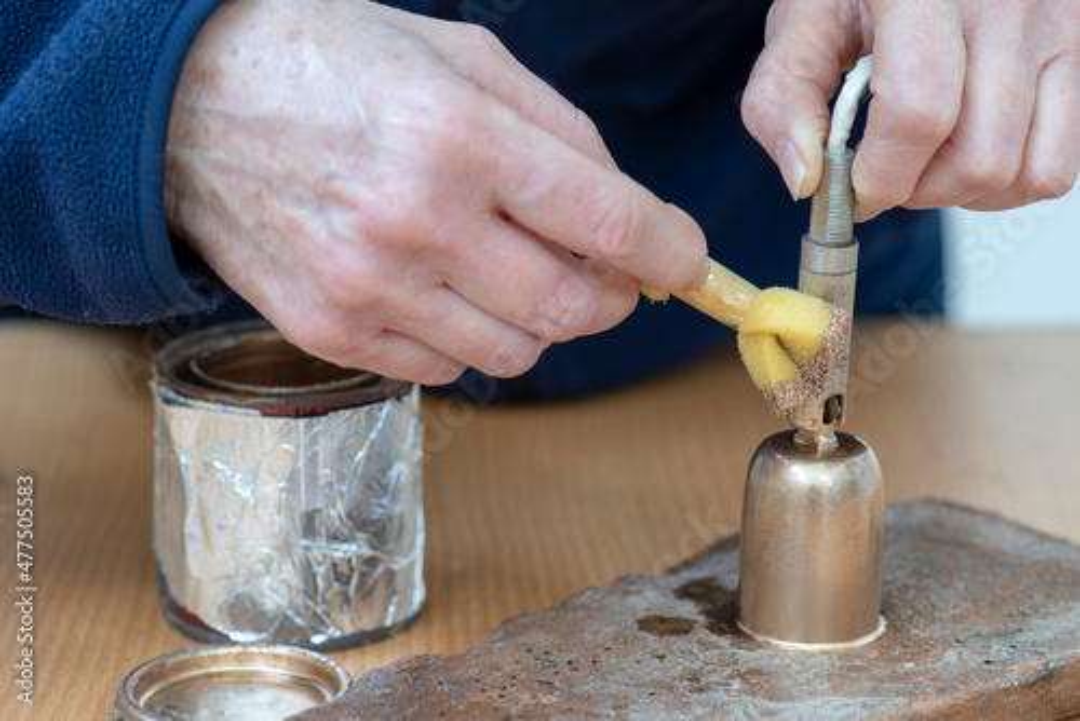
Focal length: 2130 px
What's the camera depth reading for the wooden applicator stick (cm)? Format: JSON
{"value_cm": 57.2}

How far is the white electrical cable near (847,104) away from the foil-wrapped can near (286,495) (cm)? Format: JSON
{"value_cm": 18.8}

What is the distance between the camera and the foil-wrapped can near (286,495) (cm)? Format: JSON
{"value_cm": 59.4}

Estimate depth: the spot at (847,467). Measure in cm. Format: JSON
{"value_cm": 58.1}

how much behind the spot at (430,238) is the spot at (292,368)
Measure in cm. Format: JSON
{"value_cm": 11.9}

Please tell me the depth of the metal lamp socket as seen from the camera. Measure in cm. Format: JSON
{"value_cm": 58.2}

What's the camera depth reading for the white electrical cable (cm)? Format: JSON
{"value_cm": 56.5}

